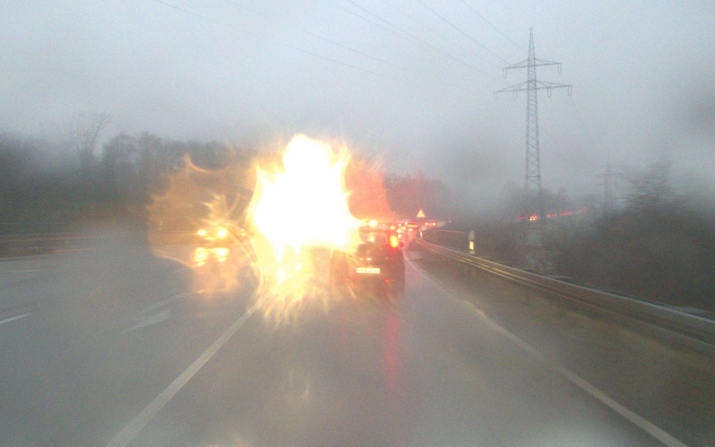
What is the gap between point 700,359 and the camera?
22.3ft

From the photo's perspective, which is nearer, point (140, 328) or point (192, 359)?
point (192, 359)

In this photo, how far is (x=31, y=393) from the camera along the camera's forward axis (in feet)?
19.0

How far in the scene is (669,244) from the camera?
1420cm

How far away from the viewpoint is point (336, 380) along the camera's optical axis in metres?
6.61

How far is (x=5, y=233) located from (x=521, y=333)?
23.4m

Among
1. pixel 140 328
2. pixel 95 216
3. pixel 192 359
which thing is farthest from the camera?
pixel 95 216

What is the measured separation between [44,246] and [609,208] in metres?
21.9

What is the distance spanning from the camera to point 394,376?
6878mm

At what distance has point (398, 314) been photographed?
13.6 metres

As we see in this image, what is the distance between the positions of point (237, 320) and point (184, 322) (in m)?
0.81

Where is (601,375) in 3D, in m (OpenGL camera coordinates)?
(2.48, -1.48, -6.93)

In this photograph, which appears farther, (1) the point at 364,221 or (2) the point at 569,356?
(1) the point at 364,221

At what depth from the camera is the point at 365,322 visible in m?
13.6

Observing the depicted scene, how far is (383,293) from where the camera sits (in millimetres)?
13636

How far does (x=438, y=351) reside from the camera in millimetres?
7938

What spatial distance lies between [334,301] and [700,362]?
7812 mm

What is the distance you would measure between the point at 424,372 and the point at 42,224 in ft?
85.2

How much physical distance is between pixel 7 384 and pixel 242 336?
3237 millimetres

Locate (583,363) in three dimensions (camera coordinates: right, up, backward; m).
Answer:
(2.43, -1.44, -7.33)

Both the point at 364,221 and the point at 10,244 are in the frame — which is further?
the point at 10,244

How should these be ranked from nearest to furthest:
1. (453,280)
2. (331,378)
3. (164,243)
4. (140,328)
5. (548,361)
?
(331,378) → (548,361) → (140,328) → (453,280) → (164,243)

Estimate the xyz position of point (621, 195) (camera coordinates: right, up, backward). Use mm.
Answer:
(7450, 754, -19201)
